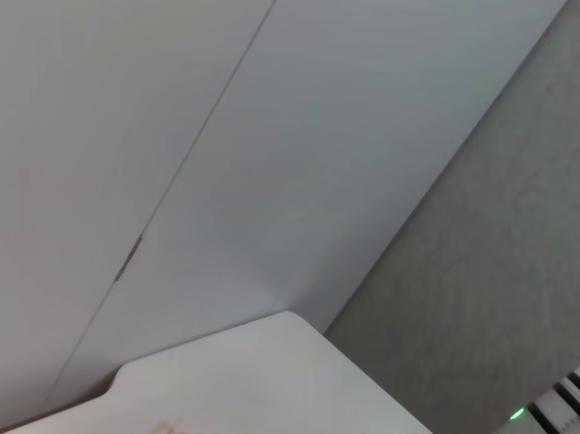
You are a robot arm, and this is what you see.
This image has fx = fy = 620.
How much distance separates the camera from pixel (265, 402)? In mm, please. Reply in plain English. Maybe 675 mm.
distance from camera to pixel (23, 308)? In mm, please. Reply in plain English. Close to 419 mm.
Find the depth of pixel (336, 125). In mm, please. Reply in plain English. 623 mm from the camera.
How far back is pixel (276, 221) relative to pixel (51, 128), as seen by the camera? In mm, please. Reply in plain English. Roughly 327 mm.
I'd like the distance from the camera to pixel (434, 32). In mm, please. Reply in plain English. That's 665 mm.
